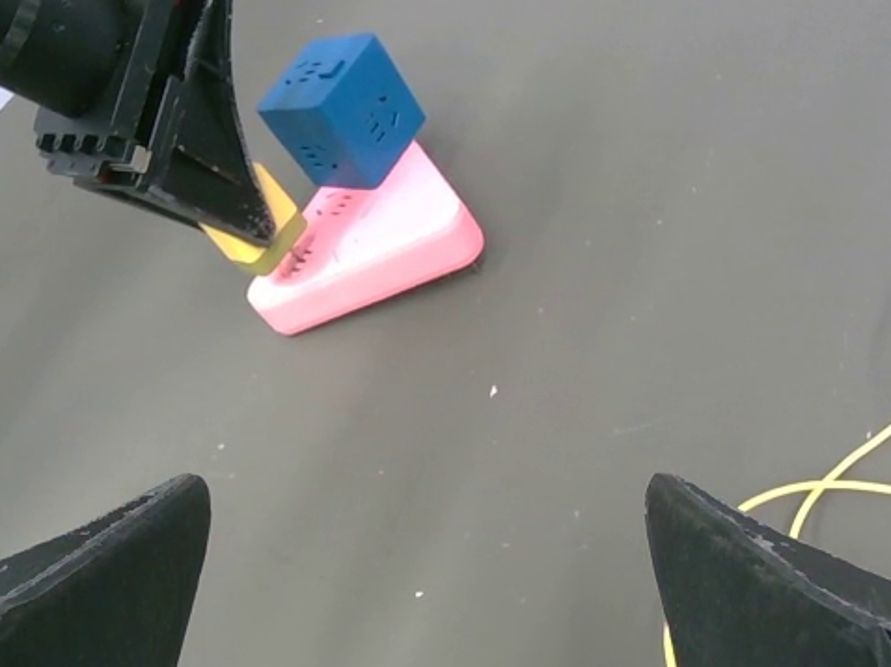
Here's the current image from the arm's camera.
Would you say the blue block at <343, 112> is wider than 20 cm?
no

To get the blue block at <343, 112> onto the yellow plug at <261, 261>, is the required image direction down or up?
down

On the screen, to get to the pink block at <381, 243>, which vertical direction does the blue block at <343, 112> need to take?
down

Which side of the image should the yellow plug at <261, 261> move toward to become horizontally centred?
right

